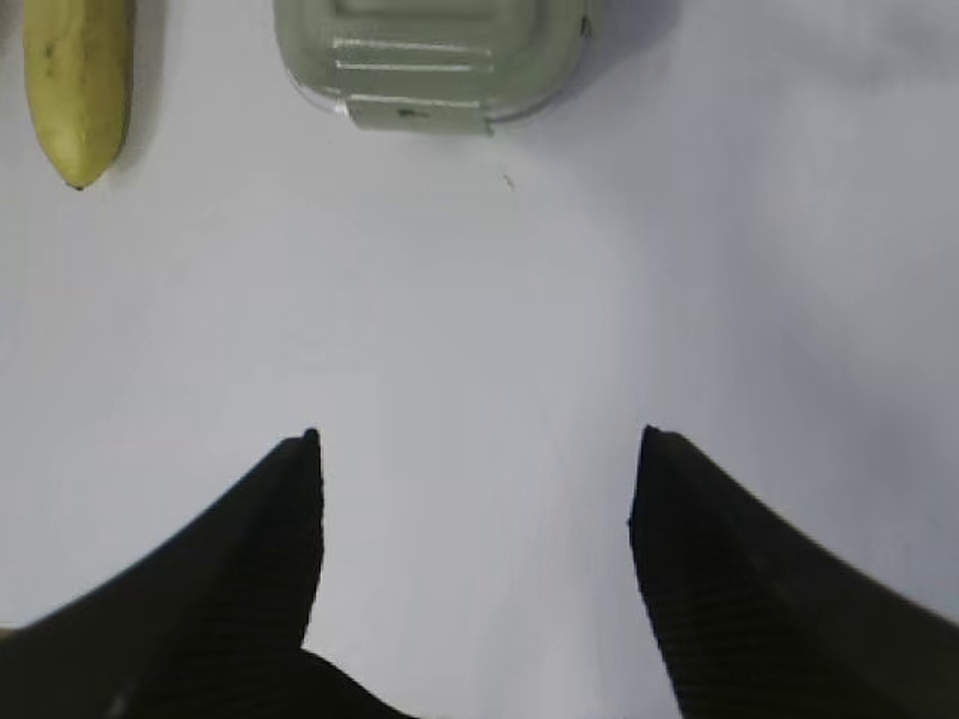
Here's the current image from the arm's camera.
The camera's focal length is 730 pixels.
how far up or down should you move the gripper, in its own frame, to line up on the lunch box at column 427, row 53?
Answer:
You'd move 57 mm up.
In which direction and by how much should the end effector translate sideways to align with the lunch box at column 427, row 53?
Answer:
12 mm to the left, roughly.
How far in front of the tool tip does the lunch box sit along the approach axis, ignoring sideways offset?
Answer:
About 140 mm along the axis.
